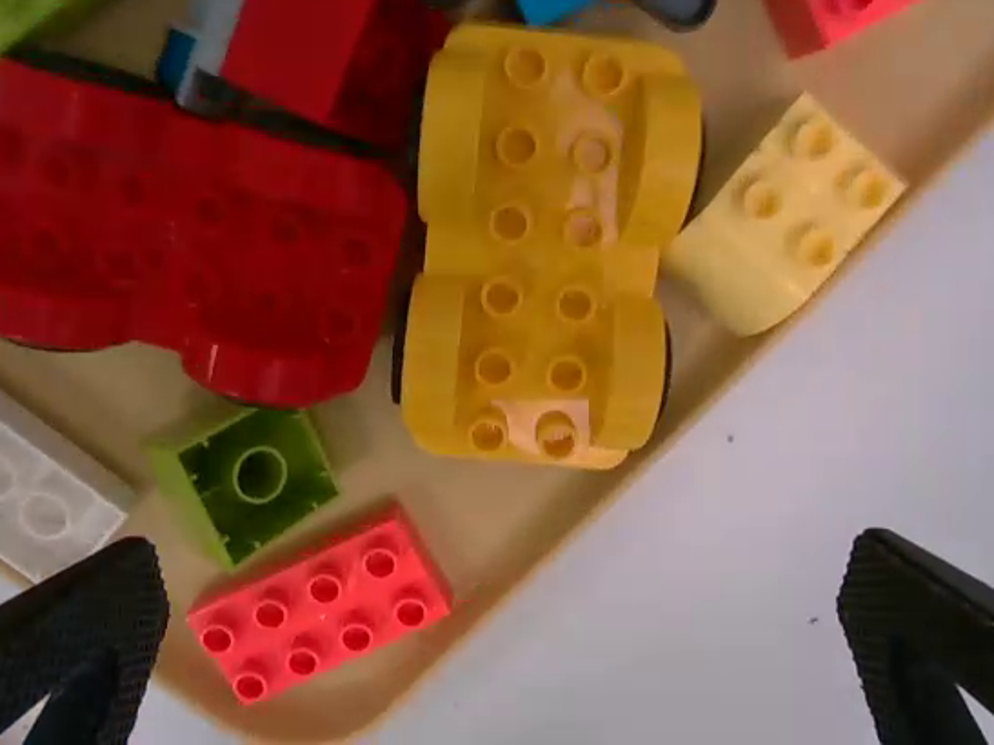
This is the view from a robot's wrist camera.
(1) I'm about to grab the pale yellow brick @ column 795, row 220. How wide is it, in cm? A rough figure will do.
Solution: roughly 3cm
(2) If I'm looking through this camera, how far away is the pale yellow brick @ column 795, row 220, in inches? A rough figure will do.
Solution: roughly 6in
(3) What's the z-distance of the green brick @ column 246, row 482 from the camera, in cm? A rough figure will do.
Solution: roughly 17cm
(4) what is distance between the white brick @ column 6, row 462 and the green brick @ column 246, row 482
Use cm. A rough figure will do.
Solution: roughly 6cm
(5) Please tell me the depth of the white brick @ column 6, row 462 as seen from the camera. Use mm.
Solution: roughly 173mm
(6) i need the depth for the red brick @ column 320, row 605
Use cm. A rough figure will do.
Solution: roughly 18cm
